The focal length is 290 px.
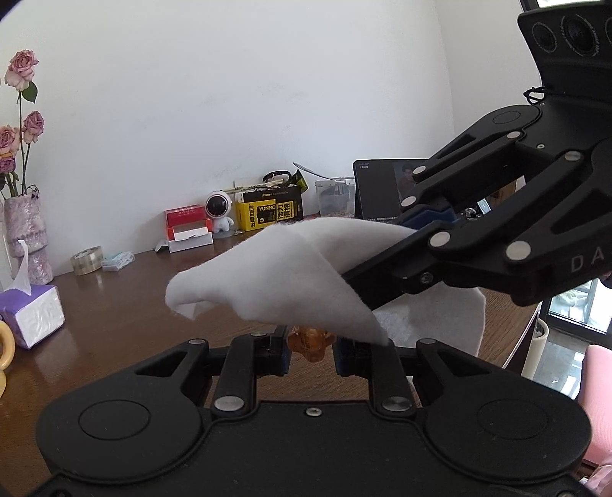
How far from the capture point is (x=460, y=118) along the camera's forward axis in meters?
1.340

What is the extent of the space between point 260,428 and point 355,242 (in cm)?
6.6

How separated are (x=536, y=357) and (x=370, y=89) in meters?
1.308

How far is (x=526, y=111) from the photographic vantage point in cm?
10.5

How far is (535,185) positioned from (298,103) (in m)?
0.954

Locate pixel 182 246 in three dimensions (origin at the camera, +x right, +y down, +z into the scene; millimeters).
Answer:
(-328, -15, 663)

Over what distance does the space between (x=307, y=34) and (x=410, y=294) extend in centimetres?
109.3

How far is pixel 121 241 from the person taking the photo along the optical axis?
2.173ft

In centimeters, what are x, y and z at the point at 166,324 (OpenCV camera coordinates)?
(-19.2, 9.3, 33.0)

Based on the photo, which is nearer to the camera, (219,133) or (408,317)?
(408,317)

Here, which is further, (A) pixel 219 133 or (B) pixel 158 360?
(A) pixel 219 133

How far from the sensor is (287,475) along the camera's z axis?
0.037m

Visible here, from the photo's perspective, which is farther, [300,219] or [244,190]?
[300,219]

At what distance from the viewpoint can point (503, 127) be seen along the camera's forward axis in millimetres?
109

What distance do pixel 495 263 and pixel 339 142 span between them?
3.361 ft

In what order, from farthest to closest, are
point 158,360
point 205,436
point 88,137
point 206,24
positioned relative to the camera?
point 206,24 > point 88,137 > point 158,360 > point 205,436

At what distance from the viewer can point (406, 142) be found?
3.936ft

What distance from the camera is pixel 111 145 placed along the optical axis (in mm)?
589

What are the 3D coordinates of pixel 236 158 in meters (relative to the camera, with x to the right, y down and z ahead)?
(-0.234, -0.284, 0.810)

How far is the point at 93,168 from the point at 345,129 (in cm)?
86.3

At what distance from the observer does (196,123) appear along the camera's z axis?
0.716 metres

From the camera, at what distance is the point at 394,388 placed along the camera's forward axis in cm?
6.6

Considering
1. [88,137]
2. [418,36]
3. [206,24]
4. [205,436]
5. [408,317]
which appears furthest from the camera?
[418,36]
